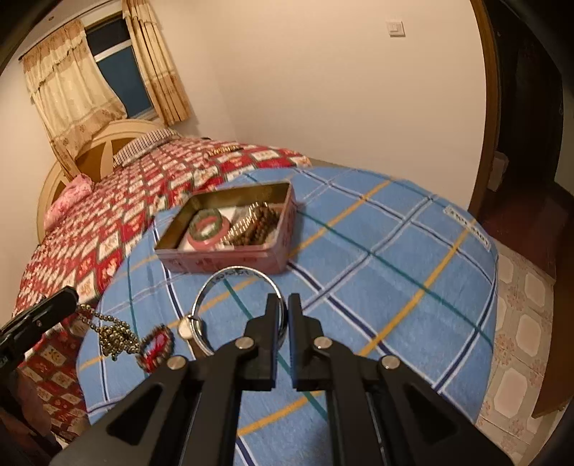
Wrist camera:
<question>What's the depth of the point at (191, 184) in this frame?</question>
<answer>52.3 centimeters</answer>
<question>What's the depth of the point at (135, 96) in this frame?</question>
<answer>146.1 centimeters</answer>
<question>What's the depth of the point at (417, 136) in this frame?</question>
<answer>89.4 centimeters</answer>
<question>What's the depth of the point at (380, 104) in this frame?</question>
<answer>93.0 centimeters</answer>
